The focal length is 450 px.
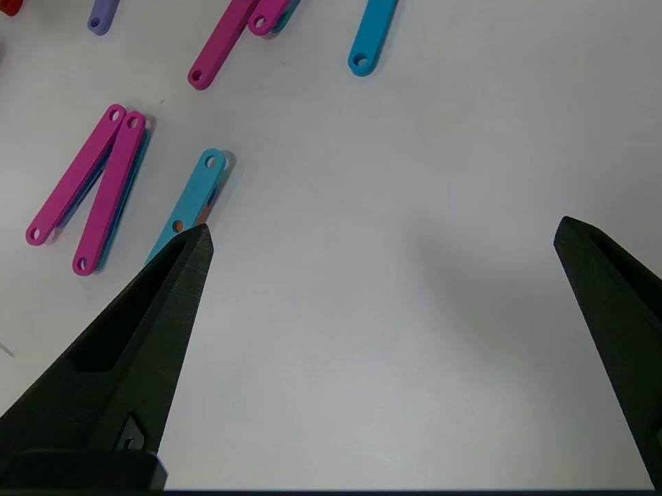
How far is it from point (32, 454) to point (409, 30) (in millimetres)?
307

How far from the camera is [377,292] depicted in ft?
0.884

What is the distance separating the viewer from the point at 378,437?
0.252 m

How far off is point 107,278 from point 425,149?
248mm

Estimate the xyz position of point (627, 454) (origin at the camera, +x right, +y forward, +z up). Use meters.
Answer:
(0.146, 0.212, -0.102)

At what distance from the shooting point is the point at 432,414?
0.804 feet

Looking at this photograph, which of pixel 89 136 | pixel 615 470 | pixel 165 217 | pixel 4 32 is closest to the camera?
pixel 615 470

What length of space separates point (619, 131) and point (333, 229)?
174 millimetres

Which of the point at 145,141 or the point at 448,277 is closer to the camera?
the point at 448,277

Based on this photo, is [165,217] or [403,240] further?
[165,217]

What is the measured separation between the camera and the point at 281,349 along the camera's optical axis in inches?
11.12

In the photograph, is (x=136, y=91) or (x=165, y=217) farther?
(x=136, y=91)

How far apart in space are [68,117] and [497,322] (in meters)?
0.377

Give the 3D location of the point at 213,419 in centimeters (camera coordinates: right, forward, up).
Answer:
(-7.5, 28.8, -11.0)

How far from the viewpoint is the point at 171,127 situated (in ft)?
1.141

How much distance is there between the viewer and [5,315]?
1.209 ft

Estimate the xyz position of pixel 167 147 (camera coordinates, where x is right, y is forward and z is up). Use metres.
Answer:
(-0.124, 0.345, 0.076)

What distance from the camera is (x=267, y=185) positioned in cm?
31.0

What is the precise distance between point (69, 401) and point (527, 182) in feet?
0.809

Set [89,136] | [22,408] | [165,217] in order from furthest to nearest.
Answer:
[89,136] > [165,217] > [22,408]

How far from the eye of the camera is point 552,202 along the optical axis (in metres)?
0.247

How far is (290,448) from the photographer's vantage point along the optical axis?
0.878 ft

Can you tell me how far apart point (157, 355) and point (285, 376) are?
19.6cm
